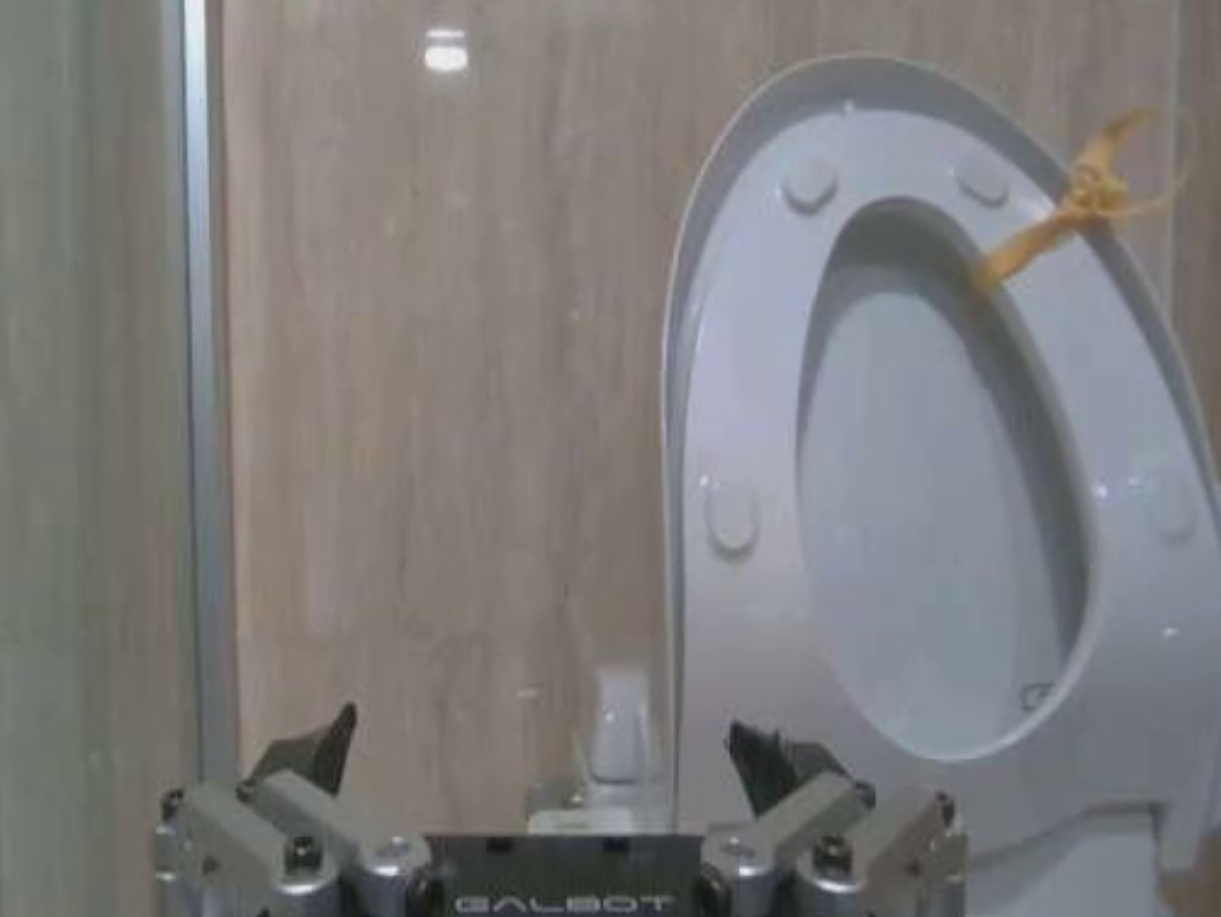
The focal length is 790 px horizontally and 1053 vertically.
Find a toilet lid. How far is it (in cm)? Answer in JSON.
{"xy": [952, 570], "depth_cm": 58.7}
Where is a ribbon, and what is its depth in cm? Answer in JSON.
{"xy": [1098, 193], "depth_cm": 57.2}
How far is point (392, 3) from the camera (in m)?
0.842
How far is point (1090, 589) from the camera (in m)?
0.515
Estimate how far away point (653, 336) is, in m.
0.847
